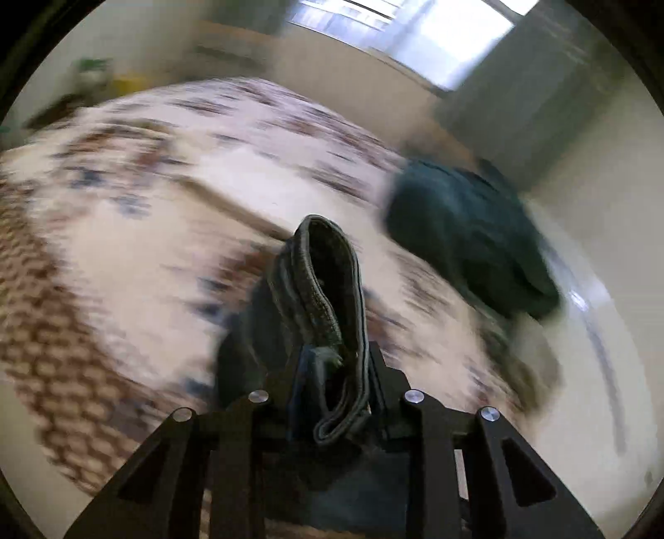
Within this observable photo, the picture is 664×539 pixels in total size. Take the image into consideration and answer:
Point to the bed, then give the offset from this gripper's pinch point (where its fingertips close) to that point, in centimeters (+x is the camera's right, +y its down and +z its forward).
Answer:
[137, 231], offset (-31.6, -11.1, 18.0)

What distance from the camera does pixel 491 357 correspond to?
630 millimetres

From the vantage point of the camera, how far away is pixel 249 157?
55.0 cm

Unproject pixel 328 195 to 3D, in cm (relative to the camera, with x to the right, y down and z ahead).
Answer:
(-1.7, -23.7, 68.9)

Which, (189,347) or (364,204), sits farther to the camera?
(364,204)

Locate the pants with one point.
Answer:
(327, 299)

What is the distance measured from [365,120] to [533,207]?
1.287 meters

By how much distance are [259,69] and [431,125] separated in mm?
1308

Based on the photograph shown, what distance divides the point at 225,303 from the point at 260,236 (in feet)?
0.544

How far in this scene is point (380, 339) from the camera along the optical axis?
47.5 cm

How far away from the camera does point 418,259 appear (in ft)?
2.415

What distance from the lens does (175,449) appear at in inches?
1.80

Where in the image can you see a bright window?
(415, 32)

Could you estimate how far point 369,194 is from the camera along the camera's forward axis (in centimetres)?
84.5

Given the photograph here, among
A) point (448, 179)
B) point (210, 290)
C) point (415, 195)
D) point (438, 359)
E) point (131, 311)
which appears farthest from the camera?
point (448, 179)

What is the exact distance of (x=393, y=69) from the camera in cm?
123.3

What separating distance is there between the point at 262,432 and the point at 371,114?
1.864 m

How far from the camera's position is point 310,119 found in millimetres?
1073

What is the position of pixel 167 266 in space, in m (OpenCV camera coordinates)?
(-0.249, -0.019, 0.318)

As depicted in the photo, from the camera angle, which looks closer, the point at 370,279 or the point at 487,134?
the point at 370,279
